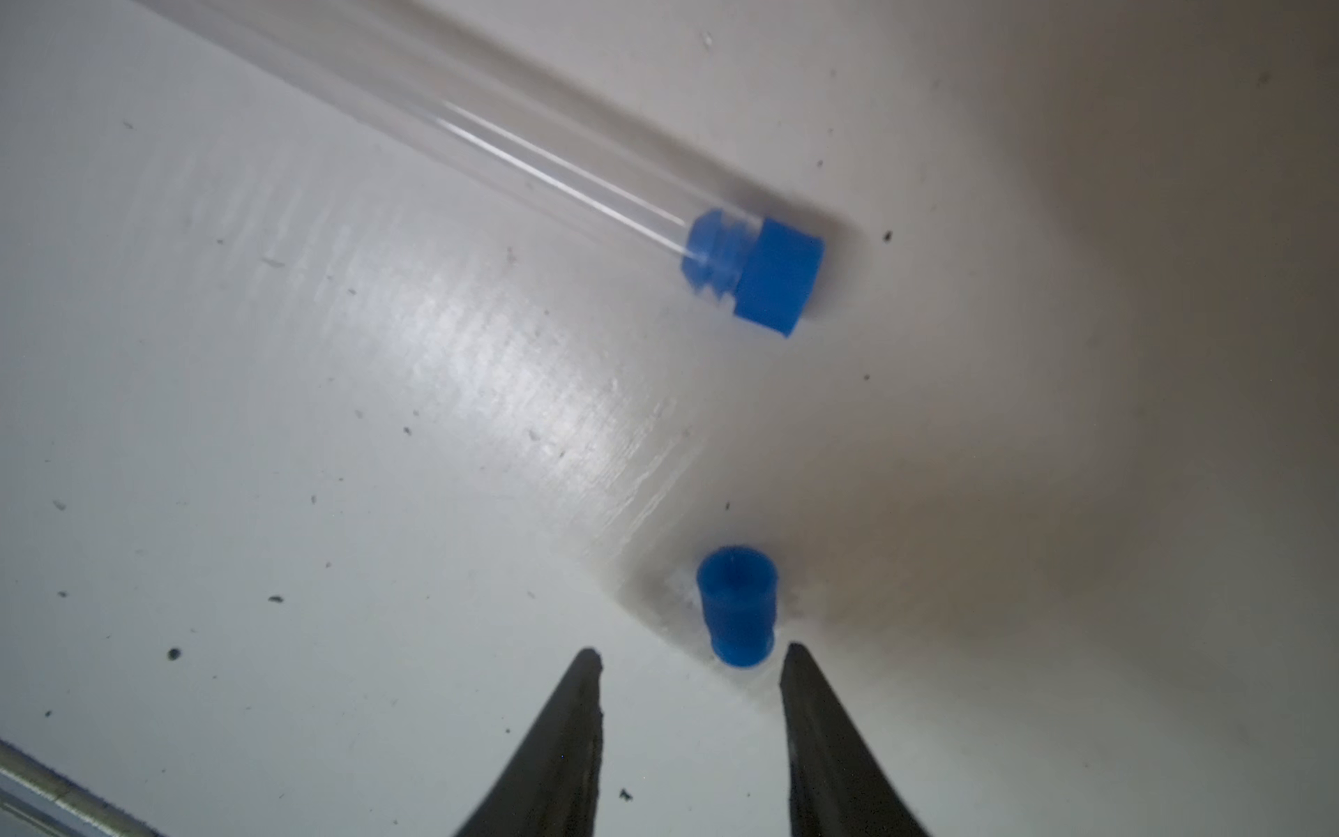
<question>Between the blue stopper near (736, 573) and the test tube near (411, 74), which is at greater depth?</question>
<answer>blue stopper</answer>
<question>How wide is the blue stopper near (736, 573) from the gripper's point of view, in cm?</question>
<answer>1.5</answer>
